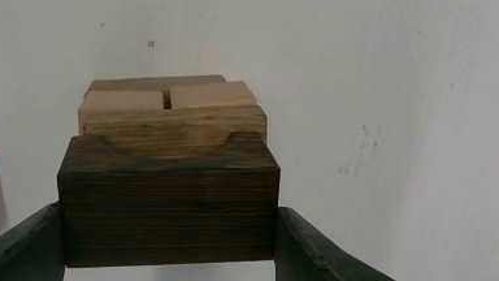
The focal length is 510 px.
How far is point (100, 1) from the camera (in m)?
0.220
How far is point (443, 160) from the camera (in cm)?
25.5
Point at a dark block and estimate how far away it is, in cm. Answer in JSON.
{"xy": [130, 208], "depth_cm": 13.8}
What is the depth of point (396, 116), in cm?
24.5
